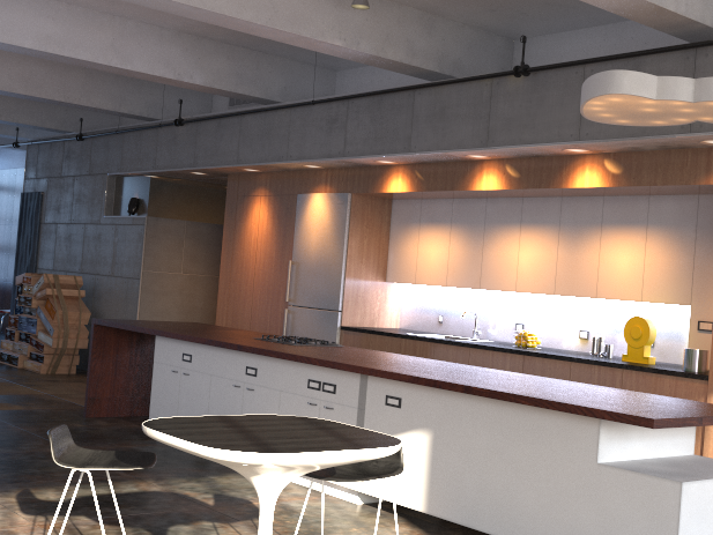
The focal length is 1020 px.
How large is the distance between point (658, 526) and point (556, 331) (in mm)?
4469

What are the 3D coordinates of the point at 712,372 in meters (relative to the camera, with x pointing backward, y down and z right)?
(-7.18, 0.76, 2.56)

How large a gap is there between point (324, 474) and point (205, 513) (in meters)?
2.41

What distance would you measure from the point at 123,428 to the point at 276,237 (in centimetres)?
309

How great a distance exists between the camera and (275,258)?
38.8 feet

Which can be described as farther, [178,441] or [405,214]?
[405,214]

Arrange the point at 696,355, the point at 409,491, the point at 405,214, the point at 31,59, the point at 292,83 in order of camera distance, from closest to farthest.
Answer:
the point at 409,491 < the point at 696,355 < the point at 405,214 < the point at 292,83 < the point at 31,59

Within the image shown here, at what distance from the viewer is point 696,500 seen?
5004mm

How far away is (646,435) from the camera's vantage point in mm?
5605

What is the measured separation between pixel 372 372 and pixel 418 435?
1.72 feet

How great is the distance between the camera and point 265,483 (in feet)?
12.2

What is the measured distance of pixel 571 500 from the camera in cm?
547

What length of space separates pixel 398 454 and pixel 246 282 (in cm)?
795

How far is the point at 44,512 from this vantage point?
6300mm

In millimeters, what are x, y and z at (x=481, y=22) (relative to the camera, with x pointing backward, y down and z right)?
(-9284, -2237, 1138)

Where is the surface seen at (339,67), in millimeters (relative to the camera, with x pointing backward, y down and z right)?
(-11893, -2310, -195)

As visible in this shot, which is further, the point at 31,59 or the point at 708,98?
the point at 31,59

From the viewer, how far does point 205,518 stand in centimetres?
639

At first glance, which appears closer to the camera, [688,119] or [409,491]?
[688,119]

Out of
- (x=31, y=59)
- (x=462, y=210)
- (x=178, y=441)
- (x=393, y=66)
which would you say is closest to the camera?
(x=178, y=441)

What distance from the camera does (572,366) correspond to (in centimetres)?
823

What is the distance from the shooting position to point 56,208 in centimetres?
1575

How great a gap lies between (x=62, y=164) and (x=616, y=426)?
1197 cm
